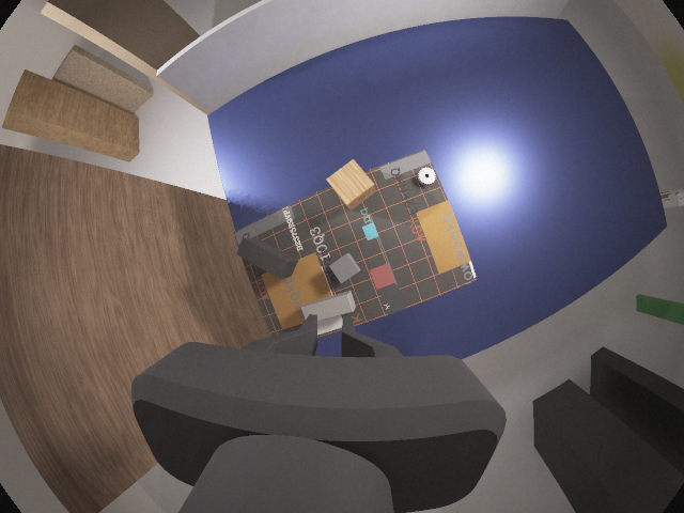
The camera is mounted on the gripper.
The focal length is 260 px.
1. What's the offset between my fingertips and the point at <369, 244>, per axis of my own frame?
right: 0.047 metres / up: 0.037 metres / forward: 0.313 metres
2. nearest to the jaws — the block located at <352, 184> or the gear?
the block
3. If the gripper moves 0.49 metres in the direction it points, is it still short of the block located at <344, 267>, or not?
no
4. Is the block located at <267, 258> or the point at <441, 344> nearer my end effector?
the block located at <267, 258>
